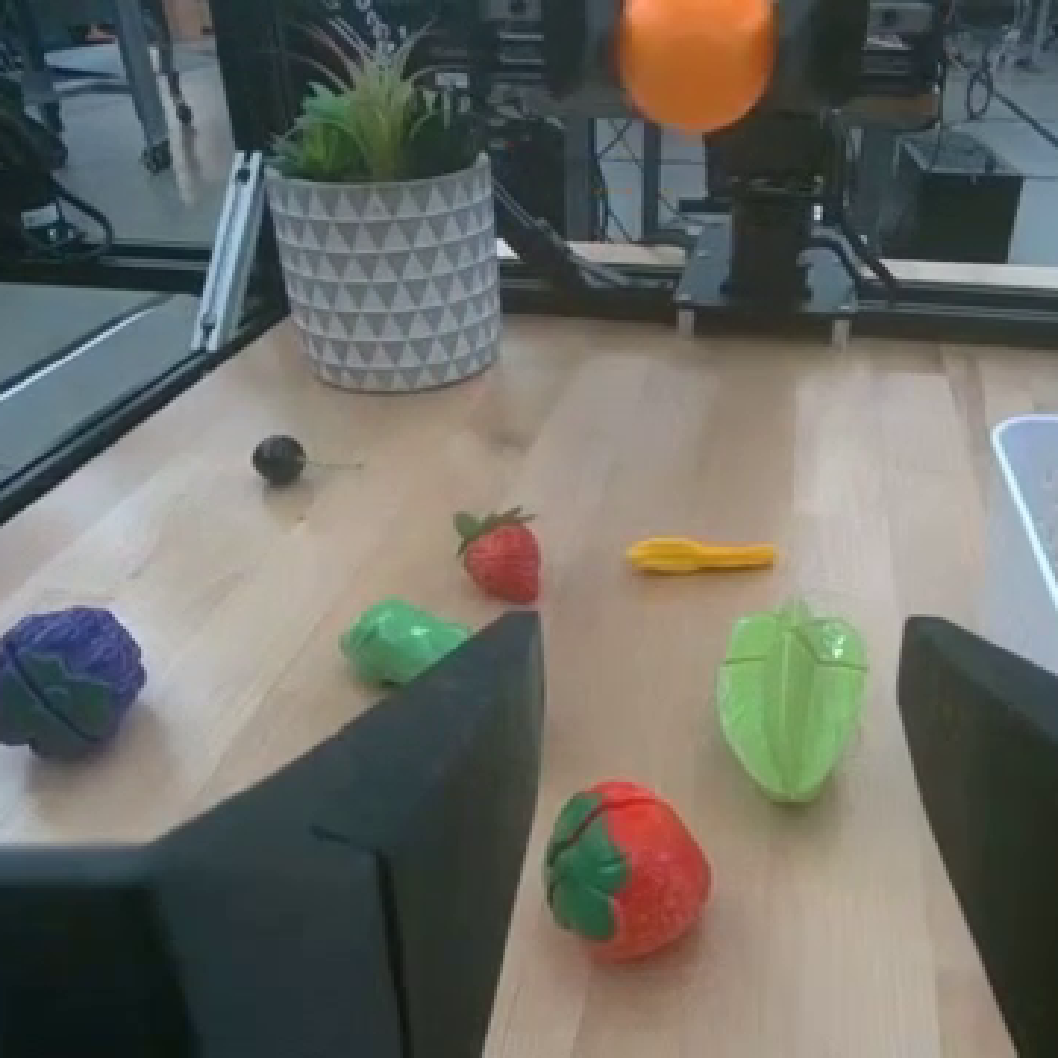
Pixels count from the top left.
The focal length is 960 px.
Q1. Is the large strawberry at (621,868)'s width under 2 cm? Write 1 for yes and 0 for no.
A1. 0

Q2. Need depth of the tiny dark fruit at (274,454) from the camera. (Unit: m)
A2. 0.481

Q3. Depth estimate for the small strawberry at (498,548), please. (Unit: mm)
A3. 398

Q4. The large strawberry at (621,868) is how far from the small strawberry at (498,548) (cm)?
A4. 17.7

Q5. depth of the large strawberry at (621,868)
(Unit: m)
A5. 0.249

